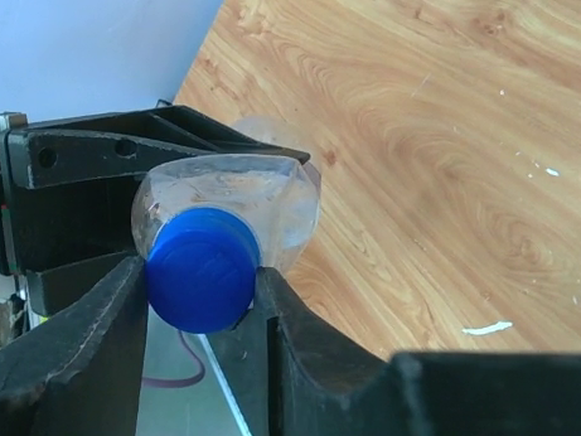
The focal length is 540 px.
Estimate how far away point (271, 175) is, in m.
0.191
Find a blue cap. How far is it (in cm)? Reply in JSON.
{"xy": [203, 260], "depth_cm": 13.7}
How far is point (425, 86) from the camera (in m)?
0.427
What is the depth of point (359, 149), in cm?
47.2
